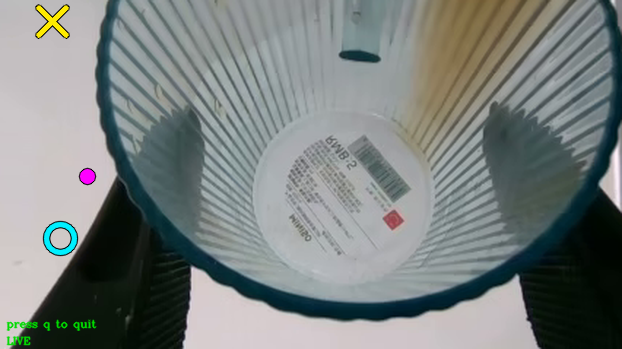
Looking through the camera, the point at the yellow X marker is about 300 millimetres away.
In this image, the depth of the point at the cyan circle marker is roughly 365 millimetres.
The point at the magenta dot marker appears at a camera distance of 348 millimetres.
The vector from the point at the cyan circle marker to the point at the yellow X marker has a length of 165 millimetres.
